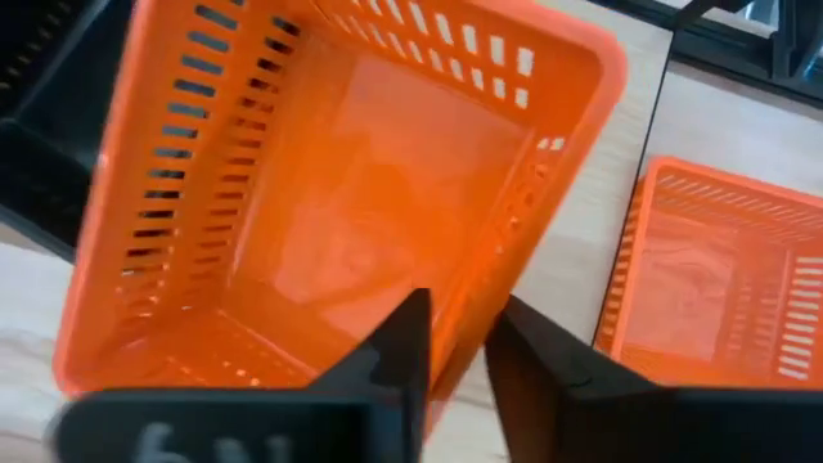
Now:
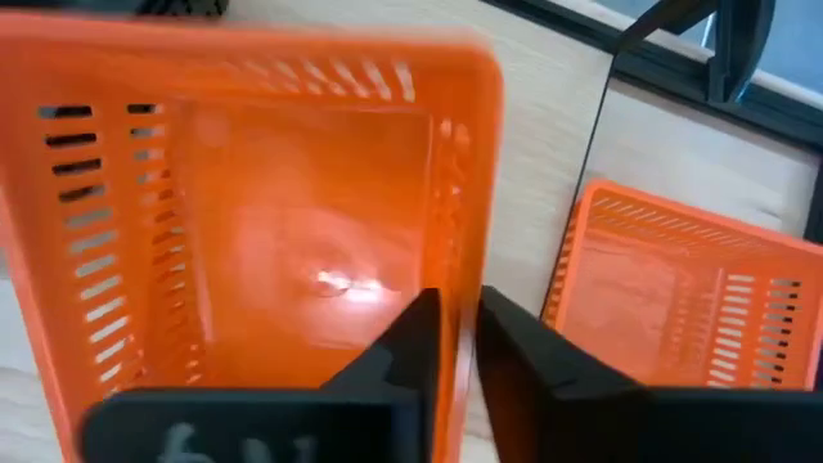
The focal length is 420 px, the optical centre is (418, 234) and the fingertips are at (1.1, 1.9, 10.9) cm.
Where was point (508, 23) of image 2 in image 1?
[567, 2]
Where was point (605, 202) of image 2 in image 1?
[669, 180]
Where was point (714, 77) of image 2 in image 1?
[778, 52]
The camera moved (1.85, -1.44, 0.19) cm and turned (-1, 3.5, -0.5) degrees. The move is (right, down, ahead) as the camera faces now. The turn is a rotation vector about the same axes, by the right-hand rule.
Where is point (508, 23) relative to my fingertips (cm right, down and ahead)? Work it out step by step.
Same point in image 1: (567, 2)
Lens distortion: small
Corrected for the turn = (567, 2) rotated by (1, -3.5, 0.5) degrees = (542, -2)
Shift in x = 542 - 508 = 34 px
Pixels from centre = 542 - 418 = 124 px
Depth = (focal length * move right - pixels from centre * move ahead) / shift = (420 * 1.85 - 124 * 0.19) / 34 = (777 - 23.56) / 34 = 753.44 / 34 = 22.2 cm
Right of the camera = (x - centre x) * depth / focal length = (508 - 418) * 22.2 / 420 = 4.8 cm
Down from the camera = (y - centre y) * depth / focal length = (23 - 234) * 22.2 / 420 = -11.2 cm
From the fingertips = (right, down, depth) - fingertips = (4.8, -11.2, 22.2) - (1.1, 1.9, 10.9) = (3.7, -13.1, 11.3) cm
Would the fingertips close on that exact spot? no
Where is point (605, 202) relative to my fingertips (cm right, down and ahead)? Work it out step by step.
Same point in image 1: (669, 180)
Lens distortion: small, but there's too little parallax to triangulate reliably
Depth by eye ≈ 22.6 cm
Right of the camera = (x - centre x) * depth / focal length = (605 - 418) * 22.6 / 420 = 10.1 cm
Down from the camera = (y - centre y) * depth / focal length = (202 - 234) * 22.6 / 420 = -1.7 cm
From the fingertips = (right, down, depth) - fingertips = (10.1, -1.7, 22.6) - (1.1, 1.9, 10.9) = (9.0, -3.6, 11.7) cm
Would the fingertips close on that exact spot? no
